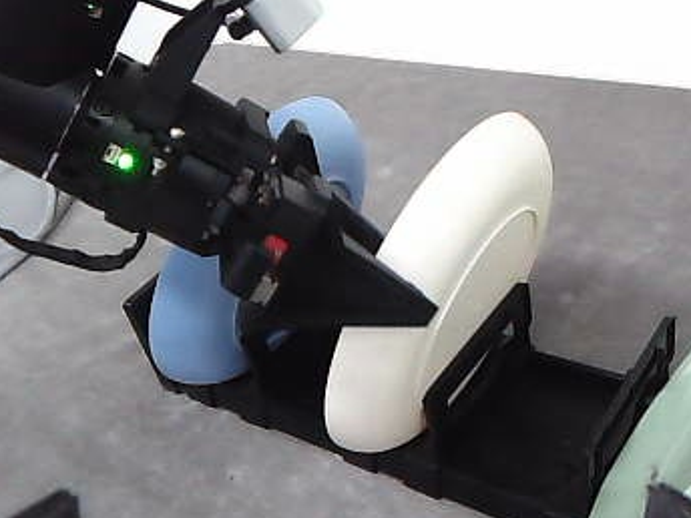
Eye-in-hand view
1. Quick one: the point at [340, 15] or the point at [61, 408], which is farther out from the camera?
The point at [340, 15] sits farther back.
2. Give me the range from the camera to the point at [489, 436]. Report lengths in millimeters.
It's roughly 530 millimetres from the lens.
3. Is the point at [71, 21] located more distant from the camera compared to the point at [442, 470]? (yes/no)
No.
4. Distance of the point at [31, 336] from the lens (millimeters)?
The depth is 735 millimetres.
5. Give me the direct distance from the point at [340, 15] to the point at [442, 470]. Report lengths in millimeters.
About 651 millimetres apart.
